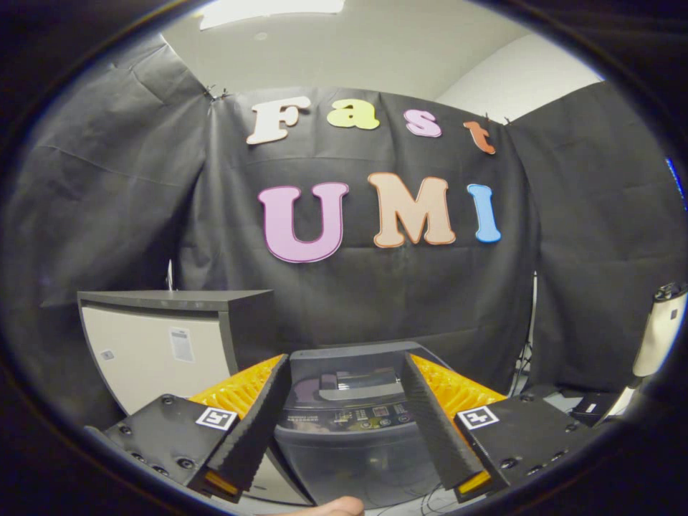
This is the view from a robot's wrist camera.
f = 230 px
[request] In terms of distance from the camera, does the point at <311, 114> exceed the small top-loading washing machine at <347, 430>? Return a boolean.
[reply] true
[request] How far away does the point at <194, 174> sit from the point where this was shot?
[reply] about 0.609 meters
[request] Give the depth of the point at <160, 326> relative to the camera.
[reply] about 0.209 meters
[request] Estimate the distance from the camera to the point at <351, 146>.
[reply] about 0.763 meters
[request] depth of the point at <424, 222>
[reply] about 0.760 meters
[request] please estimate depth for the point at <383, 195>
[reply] about 0.744 meters
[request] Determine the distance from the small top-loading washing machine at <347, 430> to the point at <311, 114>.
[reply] about 1.094 meters
